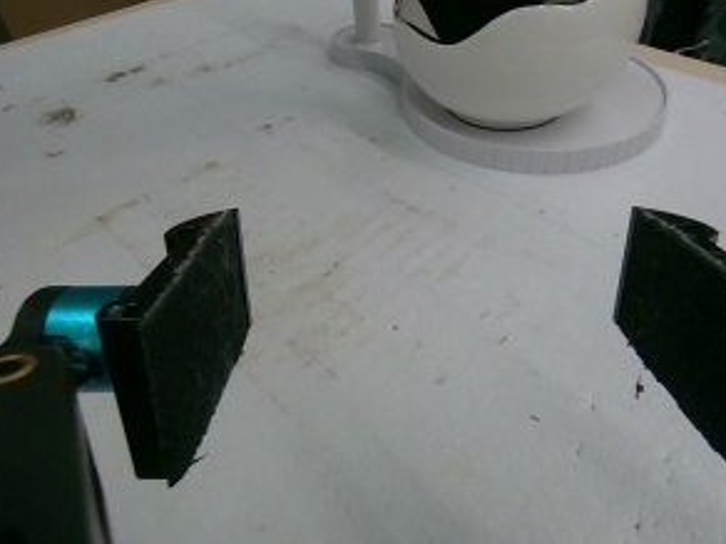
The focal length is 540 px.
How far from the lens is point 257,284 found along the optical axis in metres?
0.25

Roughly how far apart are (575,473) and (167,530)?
5.25 inches

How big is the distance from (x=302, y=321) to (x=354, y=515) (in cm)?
8.6

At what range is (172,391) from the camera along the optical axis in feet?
0.26

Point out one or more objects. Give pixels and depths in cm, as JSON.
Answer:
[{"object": "bowl", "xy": [520, 60], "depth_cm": 25.3}]

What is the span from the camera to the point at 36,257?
0.28m

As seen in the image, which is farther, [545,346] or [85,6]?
[85,6]

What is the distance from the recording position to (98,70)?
452 mm

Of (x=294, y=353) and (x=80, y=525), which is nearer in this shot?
(x=80, y=525)

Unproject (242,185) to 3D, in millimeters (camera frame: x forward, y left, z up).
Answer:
(313, 68, 50)

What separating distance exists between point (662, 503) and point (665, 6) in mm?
1490

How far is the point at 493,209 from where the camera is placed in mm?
277

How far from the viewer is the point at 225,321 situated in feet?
0.33

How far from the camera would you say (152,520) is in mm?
178

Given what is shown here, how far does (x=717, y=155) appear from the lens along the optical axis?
0.29 meters

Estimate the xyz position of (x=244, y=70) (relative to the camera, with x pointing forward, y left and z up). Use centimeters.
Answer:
(43.0, 9.2, 15.9)

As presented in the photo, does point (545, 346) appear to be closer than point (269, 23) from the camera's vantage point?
Yes

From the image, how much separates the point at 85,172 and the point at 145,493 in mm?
226
